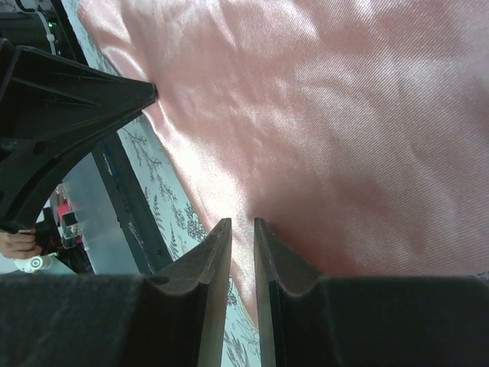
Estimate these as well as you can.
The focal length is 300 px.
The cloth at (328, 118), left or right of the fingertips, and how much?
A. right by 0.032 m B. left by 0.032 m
A
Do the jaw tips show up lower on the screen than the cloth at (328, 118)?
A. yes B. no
A
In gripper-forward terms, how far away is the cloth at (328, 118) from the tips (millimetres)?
8 mm.
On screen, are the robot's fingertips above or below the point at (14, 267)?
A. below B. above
B
